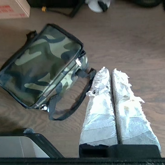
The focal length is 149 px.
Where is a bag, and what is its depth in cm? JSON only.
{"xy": [41, 66], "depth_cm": 52.2}
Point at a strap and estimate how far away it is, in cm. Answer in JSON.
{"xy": [78, 102], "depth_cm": 64.8}
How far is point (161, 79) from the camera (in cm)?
65.4
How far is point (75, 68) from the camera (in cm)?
54.5
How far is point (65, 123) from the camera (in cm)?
63.4
